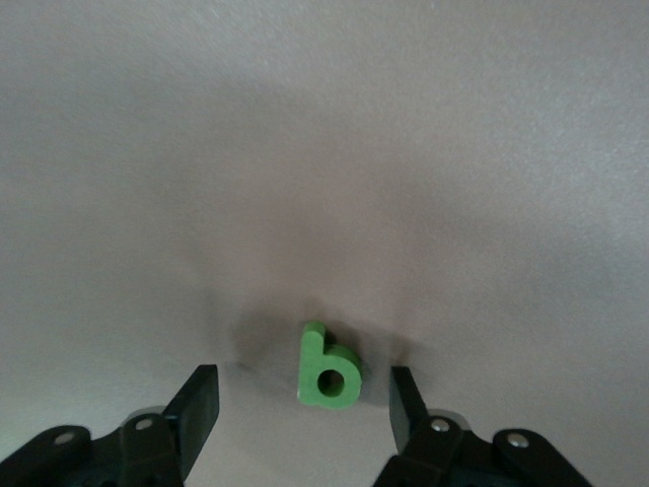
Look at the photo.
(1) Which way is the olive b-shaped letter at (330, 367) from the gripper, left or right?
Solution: Right
